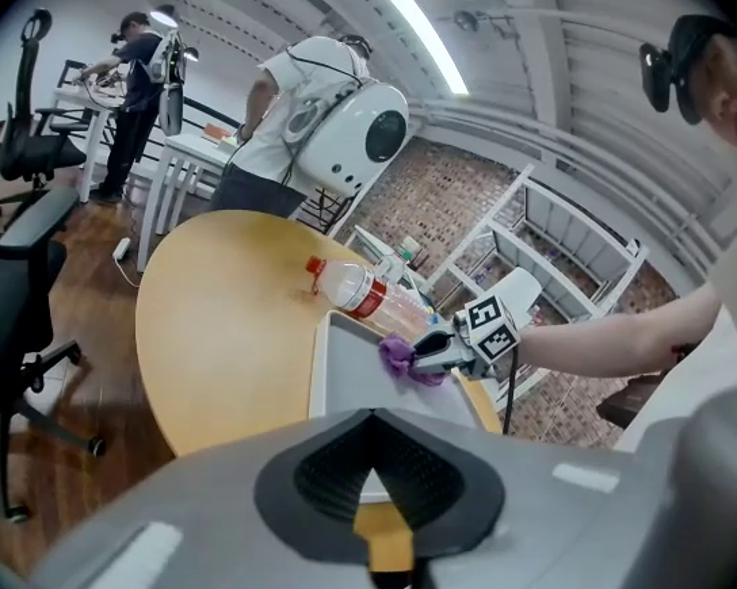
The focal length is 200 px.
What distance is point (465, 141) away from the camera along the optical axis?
220.5cm

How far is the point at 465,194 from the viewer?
82.50 inches

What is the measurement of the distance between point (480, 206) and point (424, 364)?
2.240 meters

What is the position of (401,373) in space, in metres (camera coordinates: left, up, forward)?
(-0.059, -0.140, 0.345)

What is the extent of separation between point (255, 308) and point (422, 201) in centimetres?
258.5

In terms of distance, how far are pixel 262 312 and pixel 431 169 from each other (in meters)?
2.886

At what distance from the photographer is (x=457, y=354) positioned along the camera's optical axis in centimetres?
31.3

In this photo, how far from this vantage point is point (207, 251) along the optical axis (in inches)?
11.05

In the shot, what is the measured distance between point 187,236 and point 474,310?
1.623ft

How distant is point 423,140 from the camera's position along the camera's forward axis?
259.8 centimetres

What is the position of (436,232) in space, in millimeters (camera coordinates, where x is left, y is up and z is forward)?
(-765, 707, 2208)

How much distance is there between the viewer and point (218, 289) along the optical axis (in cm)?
24.1

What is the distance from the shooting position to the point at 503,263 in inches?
64.89

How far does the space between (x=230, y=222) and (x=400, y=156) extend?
314.1 cm

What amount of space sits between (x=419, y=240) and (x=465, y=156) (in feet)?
4.163

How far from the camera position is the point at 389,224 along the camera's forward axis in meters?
2.627

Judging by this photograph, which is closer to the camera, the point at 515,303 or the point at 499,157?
the point at 515,303

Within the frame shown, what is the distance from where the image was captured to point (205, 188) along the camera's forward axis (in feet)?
6.287

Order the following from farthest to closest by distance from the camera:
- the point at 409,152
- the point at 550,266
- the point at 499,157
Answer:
the point at 409,152
the point at 499,157
the point at 550,266

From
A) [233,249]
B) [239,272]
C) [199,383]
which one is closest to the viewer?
[199,383]

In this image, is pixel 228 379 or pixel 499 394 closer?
pixel 228 379

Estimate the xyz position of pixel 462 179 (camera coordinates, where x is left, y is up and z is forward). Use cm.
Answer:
(-110.0, 137.0, 214.3)
